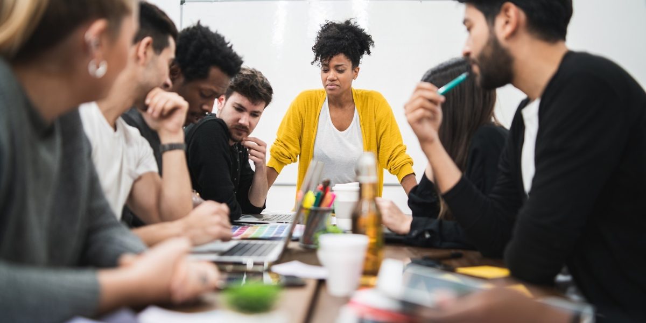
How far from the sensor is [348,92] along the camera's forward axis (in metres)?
2.88

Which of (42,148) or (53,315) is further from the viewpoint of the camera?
(42,148)

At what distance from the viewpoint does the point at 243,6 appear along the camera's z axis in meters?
3.87

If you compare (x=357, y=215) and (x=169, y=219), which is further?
(x=169, y=219)

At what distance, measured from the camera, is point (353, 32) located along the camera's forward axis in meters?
2.97

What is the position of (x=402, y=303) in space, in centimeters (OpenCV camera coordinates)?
(11, 20, 63)

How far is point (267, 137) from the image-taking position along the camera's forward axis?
3908 millimetres

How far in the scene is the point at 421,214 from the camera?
1.64 metres

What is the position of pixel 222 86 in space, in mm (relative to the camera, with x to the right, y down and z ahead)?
(-415, -308, 1886)

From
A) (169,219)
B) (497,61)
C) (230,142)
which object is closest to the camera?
(497,61)

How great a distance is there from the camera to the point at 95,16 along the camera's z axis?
712mm

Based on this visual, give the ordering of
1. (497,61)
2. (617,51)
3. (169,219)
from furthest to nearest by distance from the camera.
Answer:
(617,51)
(169,219)
(497,61)

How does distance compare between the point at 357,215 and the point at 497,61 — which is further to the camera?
the point at 497,61

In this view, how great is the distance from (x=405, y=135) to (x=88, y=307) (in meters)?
3.36

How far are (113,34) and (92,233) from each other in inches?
15.6

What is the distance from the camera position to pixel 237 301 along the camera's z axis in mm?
641

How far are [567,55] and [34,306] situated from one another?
3.80 feet

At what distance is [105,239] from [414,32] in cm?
335

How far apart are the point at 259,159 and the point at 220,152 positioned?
0.45 metres

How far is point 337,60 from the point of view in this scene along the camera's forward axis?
2.77 metres

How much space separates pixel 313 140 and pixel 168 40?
137cm

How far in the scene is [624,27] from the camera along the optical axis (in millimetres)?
3725

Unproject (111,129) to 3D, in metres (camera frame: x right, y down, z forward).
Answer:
(-0.60, -0.09, 1.30)
